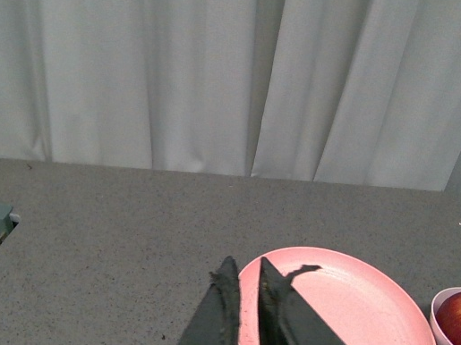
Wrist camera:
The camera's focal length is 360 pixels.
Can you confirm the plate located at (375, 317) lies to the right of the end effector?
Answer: yes
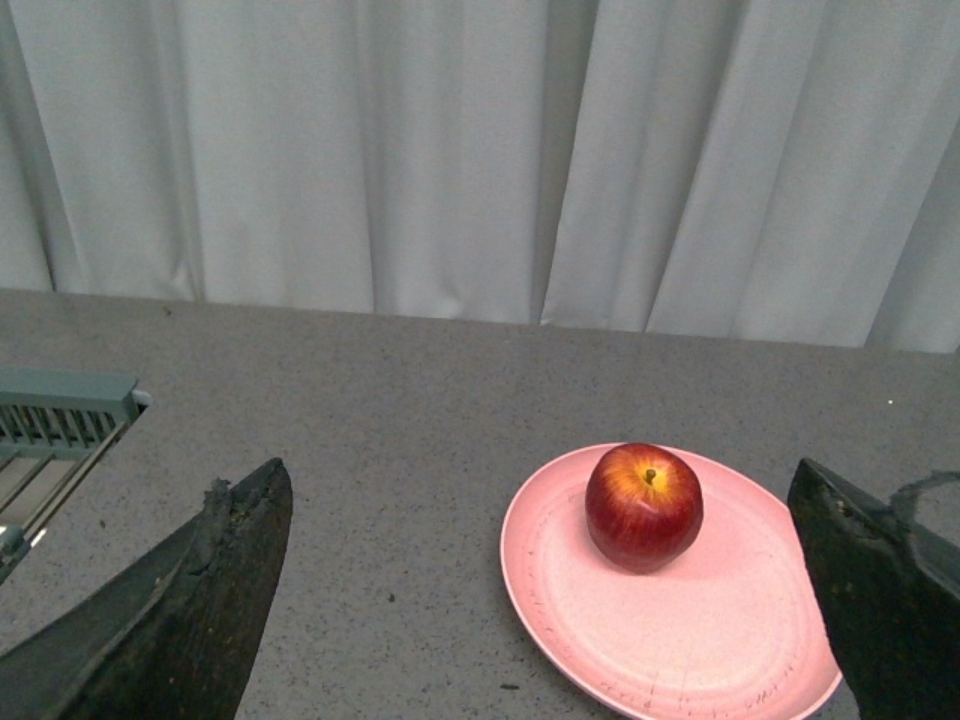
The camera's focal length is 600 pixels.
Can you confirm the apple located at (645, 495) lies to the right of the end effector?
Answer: yes
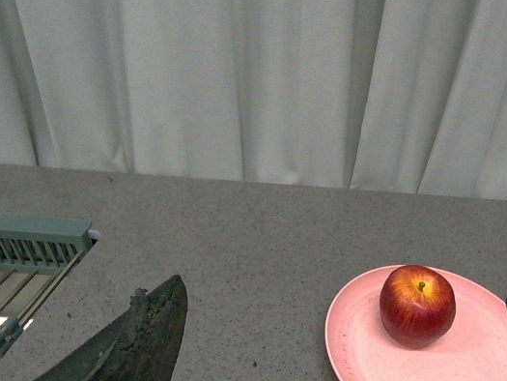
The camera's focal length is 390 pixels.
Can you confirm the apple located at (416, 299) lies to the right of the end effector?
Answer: yes
